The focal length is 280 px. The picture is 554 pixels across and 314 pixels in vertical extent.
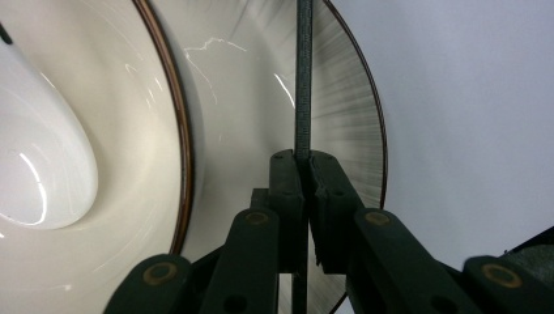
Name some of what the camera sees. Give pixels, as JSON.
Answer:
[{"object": "thin dark chopstick", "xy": [302, 79]}]

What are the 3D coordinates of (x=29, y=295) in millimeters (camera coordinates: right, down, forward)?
(-99, 55, 113)

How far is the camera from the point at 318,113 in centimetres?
10.8

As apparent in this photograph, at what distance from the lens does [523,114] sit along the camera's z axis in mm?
133

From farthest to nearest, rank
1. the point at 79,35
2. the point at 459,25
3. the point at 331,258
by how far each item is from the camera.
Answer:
the point at 459,25 > the point at 79,35 > the point at 331,258

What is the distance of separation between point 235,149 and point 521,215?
5.75 inches

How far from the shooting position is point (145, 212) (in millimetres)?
111

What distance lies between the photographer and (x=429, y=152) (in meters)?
0.13

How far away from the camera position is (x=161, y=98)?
10.3 centimetres

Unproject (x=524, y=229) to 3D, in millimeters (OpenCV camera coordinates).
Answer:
(127, 37, 143)

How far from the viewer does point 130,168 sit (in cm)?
10.7

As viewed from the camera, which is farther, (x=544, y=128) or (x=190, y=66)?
(x=544, y=128)

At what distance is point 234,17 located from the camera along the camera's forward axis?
0.11 metres

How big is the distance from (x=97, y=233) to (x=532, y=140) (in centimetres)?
19.8

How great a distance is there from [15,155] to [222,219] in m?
0.07

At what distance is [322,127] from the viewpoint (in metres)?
0.10

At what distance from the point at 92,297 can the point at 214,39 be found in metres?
0.12

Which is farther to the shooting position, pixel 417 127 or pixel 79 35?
pixel 417 127
